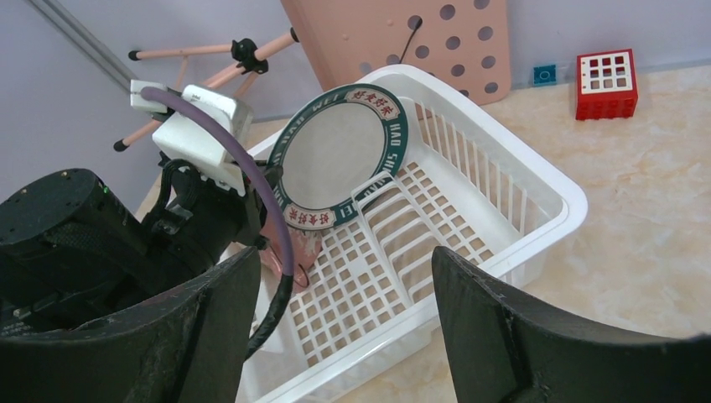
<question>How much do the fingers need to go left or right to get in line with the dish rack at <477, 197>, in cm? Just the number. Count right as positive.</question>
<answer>15.7</answer>
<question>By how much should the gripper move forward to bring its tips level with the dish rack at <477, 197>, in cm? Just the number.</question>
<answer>21.8</answer>
